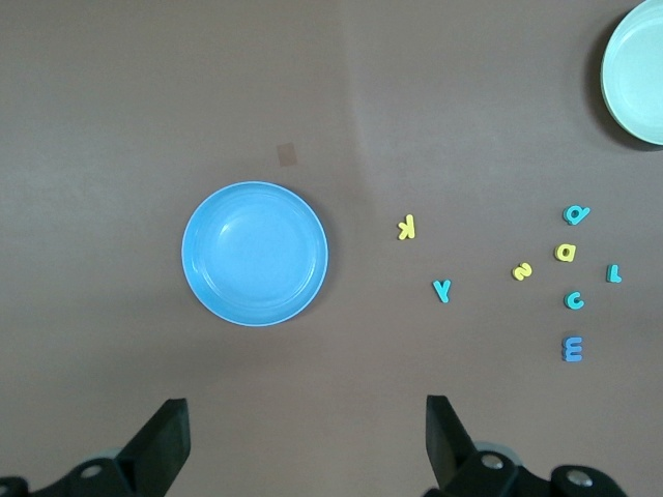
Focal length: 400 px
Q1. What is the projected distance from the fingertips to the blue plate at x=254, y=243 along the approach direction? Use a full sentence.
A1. Only counting the approach direction, the blue plate at x=254, y=243 is forward of the fingertip plane by 15.8 inches.

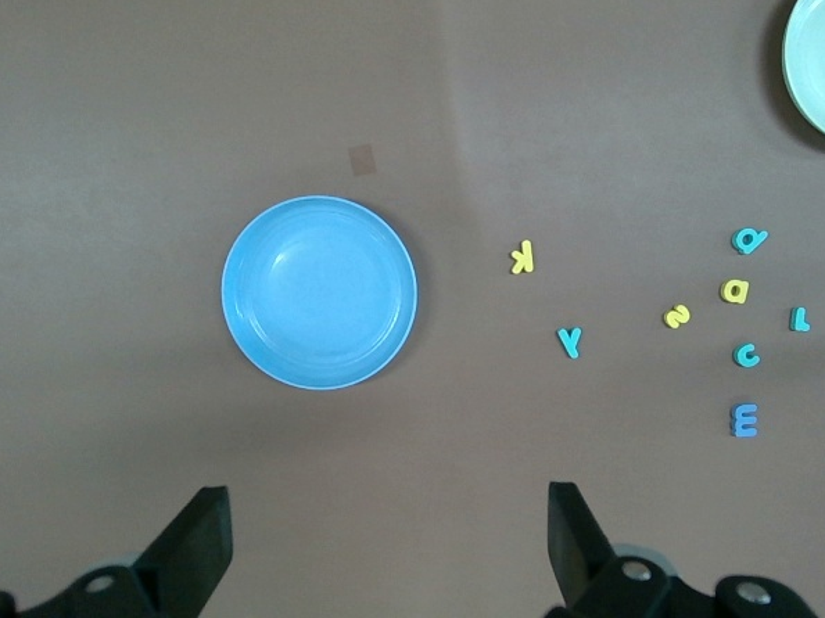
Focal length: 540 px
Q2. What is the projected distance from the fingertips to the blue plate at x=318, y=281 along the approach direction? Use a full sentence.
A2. Only counting the approach direction, the blue plate at x=318, y=281 is forward of the fingertip plane by 15.8 inches.

